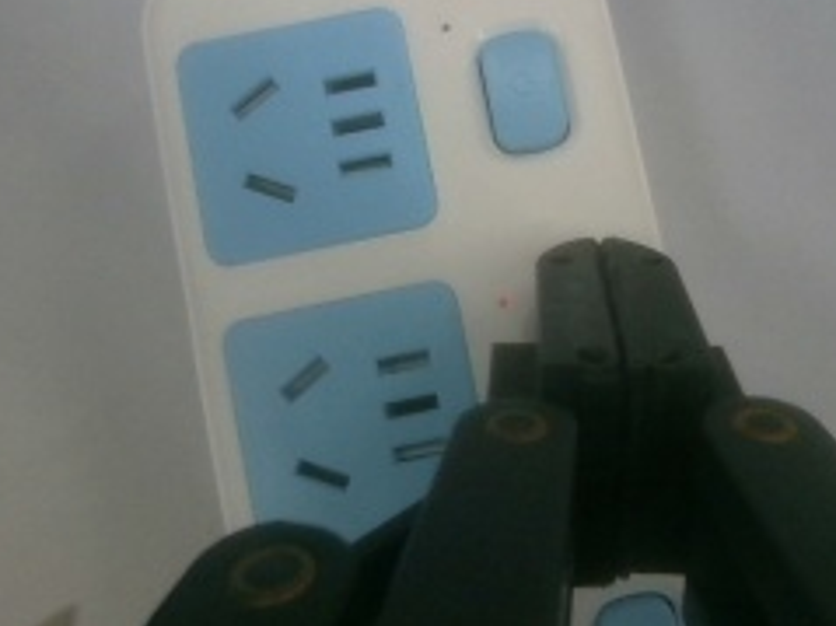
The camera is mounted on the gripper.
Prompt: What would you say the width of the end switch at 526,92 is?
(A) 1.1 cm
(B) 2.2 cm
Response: (A)

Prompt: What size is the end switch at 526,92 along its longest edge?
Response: 1.8 cm

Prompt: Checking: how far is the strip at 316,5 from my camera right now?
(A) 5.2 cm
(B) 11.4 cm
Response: (B)

